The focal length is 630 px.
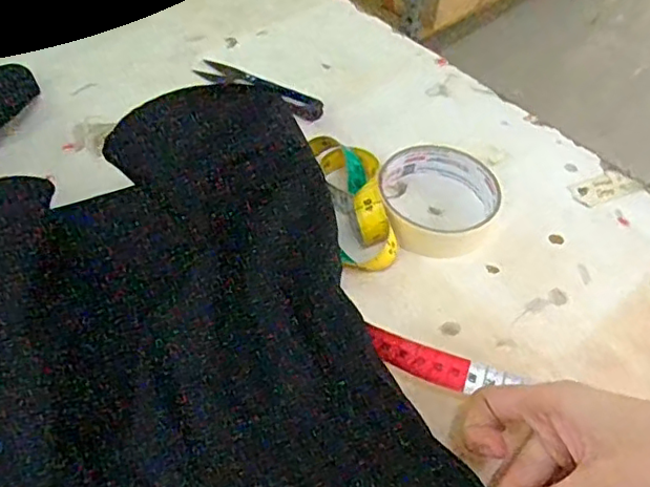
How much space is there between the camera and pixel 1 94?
0.470 metres

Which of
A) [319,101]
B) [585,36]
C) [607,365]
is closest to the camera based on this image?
[607,365]

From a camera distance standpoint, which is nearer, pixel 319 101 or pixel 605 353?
pixel 605 353

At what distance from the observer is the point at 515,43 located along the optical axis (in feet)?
7.058

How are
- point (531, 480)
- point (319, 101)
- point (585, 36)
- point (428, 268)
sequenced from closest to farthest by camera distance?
point (531, 480)
point (428, 268)
point (319, 101)
point (585, 36)

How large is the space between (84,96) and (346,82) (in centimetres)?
20.9

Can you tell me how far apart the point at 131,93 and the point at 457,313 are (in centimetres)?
30.5

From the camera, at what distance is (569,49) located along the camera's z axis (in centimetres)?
210.2

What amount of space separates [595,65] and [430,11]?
2.704 ft

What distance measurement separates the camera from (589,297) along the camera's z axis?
15.67 inches

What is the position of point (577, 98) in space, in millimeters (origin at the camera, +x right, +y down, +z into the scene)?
(851, -491, 2140)

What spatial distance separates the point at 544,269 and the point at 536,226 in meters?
0.037

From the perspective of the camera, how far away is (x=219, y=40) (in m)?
0.554

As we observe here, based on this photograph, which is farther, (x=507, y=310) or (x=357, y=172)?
(x=357, y=172)

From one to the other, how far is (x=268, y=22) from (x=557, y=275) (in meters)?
0.341

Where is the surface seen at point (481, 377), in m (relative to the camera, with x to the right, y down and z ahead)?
(0.084, 0.072, 0.342)

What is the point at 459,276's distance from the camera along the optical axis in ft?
1.330

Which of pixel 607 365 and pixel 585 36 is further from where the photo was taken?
pixel 585 36

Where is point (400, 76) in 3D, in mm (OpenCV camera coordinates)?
(63, -141, 532)

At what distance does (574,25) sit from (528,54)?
16.4cm

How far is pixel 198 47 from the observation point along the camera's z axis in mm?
547

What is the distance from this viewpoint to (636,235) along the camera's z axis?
0.432 m

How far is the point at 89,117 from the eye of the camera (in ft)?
1.550
